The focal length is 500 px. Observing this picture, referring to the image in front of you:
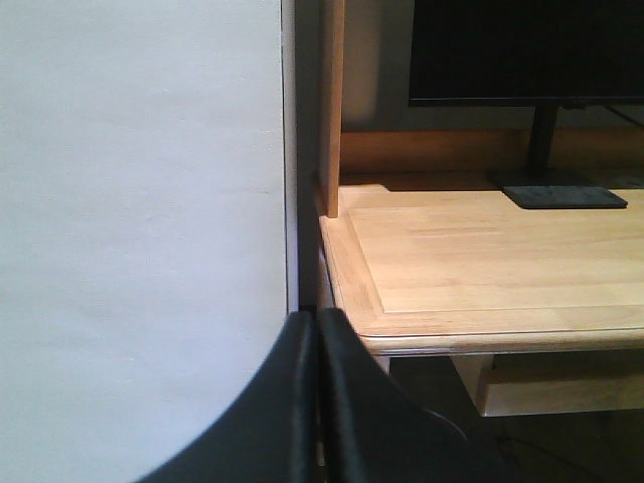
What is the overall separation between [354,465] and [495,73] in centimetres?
83.1

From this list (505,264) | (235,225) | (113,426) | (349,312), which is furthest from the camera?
(113,426)

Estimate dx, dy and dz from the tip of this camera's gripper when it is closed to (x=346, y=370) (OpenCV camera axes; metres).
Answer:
(0.006, -0.003, -0.033)

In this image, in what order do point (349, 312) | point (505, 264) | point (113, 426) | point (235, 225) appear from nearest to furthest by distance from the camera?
point (349, 312), point (505, 264), point (235, 225), point (113, 426)

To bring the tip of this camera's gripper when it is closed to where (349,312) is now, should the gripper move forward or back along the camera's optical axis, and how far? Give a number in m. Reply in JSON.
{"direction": "forward", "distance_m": 0.404}

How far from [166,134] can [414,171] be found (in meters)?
0.489

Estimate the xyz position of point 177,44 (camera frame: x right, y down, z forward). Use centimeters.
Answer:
(-17.4, -22.8, 65.3)

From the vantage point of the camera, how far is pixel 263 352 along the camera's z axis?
0.856 meters

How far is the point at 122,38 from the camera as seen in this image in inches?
25.44

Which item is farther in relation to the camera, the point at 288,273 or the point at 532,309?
the point at 288,273

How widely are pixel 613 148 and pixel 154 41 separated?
34.40 inches

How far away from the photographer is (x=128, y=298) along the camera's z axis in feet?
2.620

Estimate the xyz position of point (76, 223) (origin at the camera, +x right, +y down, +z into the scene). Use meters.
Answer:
(-0.348, 0.006, 0.745)

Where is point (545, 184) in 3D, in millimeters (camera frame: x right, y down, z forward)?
(411, -61, 881)

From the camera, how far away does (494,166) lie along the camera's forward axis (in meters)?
0.978

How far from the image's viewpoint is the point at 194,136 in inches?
27.61

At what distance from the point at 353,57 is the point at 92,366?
729 millimetres

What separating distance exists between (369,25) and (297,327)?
3.053 ft

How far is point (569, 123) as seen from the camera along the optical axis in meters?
1.000

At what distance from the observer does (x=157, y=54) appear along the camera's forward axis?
0.656 metres

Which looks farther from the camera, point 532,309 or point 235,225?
point 235,225

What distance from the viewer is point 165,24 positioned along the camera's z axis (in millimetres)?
642

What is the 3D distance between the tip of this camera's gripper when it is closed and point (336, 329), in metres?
0.018

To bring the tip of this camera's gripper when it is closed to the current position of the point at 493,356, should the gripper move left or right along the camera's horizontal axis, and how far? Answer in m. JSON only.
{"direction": "right", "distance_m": 0.197}

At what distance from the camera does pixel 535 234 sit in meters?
0.707

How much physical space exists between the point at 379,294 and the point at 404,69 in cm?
57.5

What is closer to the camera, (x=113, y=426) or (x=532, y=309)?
(x=532, y=309)
